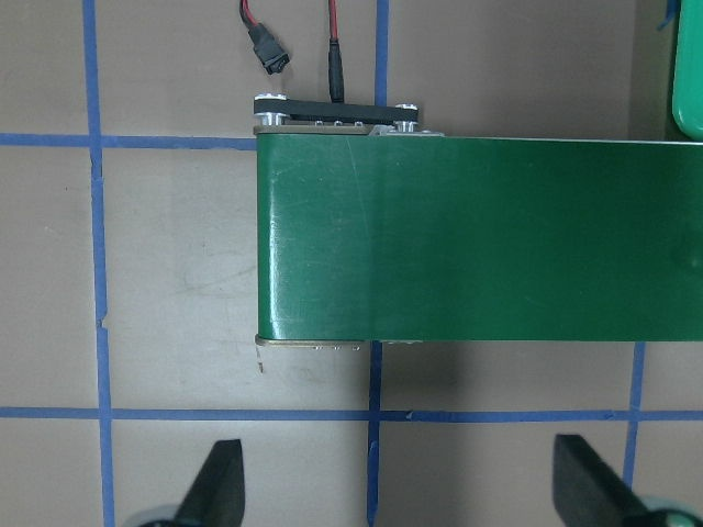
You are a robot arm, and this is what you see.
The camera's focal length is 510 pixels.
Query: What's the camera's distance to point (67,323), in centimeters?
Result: 44.5 centimeters
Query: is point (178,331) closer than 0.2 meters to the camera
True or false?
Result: false
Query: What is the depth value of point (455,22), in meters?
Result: 0.424 meters
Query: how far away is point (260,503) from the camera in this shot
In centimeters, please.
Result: 47.2 centimeters
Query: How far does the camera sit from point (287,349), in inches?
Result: 17.9 inches
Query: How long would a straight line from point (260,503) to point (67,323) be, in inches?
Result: 9.4 inches
